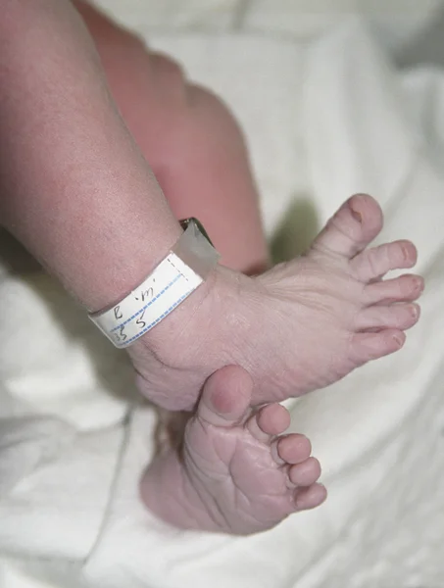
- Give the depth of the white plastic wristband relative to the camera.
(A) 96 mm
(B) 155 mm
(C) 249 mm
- C
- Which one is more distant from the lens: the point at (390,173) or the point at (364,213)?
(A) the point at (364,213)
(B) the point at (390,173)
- B
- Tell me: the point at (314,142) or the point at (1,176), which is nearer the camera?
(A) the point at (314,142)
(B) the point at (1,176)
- B
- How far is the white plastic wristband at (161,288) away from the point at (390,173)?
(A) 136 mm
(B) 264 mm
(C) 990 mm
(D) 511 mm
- A
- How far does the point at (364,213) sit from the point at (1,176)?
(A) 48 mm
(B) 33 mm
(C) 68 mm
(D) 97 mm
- D
